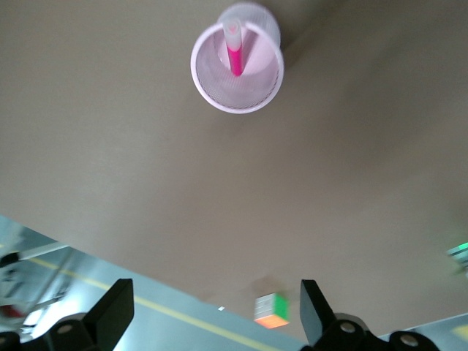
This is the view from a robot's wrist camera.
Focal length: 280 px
In the gripper's own frame, what is the left/right and up/down move toward the pink marker at column 231, row 27 (cm)? No need to be exact.
Right: 1 cm / up: 18 cm

How far away from the viewer does the pink marker at column 231, row 27 sit (cm)? No need to be exact.
Approximately 23 cm

